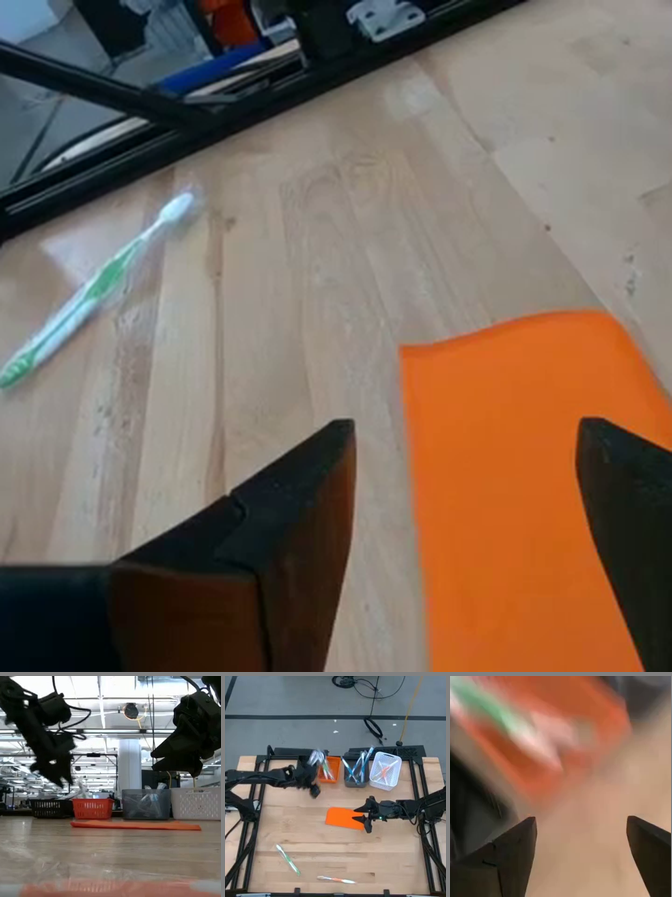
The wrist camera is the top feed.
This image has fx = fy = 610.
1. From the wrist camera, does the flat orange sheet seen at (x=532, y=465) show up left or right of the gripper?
Right
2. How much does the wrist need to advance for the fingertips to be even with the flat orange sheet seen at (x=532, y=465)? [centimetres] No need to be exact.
10 centimetres
